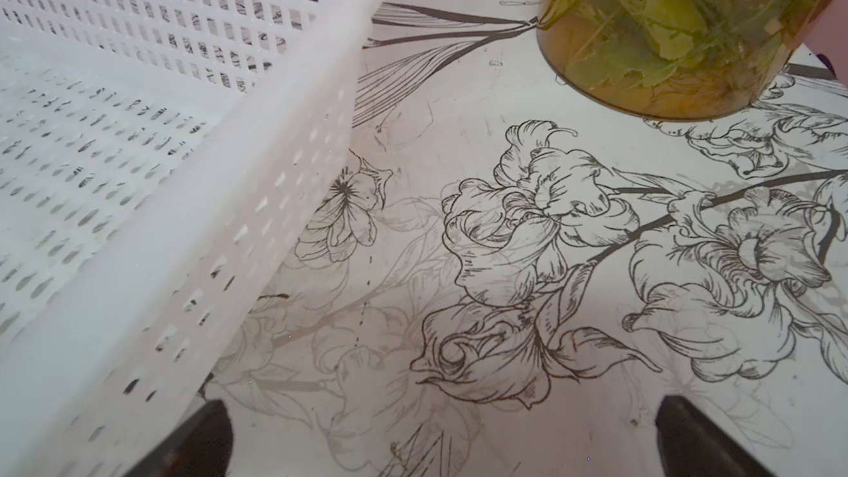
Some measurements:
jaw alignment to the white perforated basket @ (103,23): Left 20.2 centimetres, up 5.0 centimetres.
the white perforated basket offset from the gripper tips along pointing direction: 20.3 centimetres.
